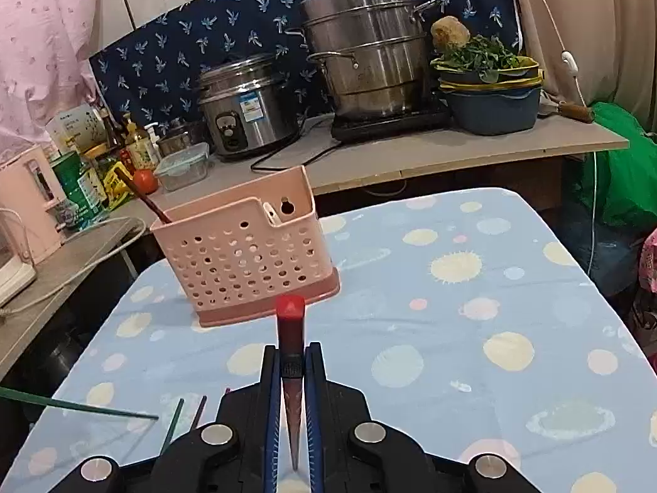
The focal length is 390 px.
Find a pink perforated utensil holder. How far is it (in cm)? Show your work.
Pixel: (233, 261)
Endpoints: (176, 276), (320, 228)
Size in pixels = √((320 - 176)² + (276 - 228)²) = 152 px
True size ≈ 18.1 cm
Distance = focal length × true size / size in pixels = 390 × 18.1 / 152 = 46.4 cm
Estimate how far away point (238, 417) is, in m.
0.085
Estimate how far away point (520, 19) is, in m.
0.811
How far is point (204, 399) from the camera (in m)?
0.374
